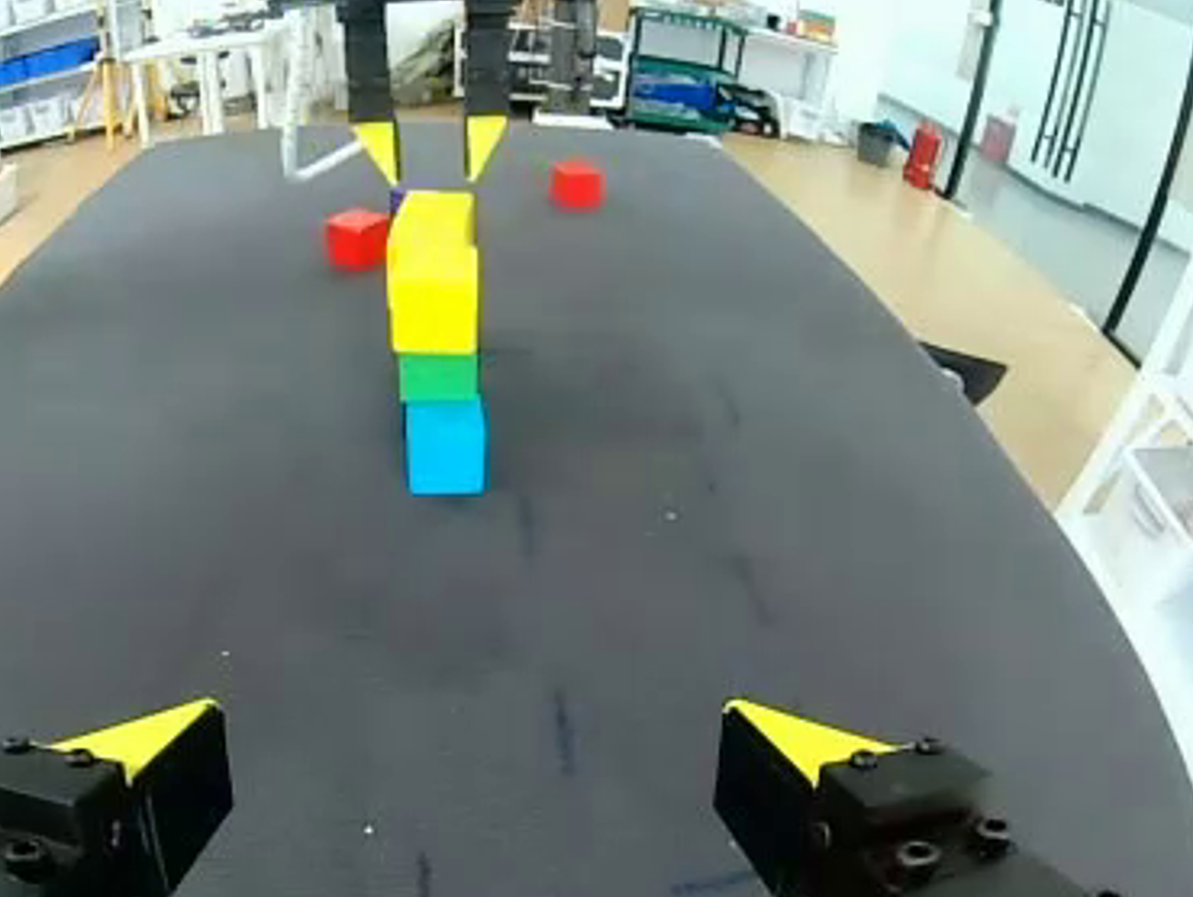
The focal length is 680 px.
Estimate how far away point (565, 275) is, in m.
0.43
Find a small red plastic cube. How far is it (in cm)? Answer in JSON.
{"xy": [359, 230], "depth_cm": 40.6}
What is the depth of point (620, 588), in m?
0.24
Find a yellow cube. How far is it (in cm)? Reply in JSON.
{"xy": [430, 279], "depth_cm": 22.9}
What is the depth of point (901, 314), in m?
2.11
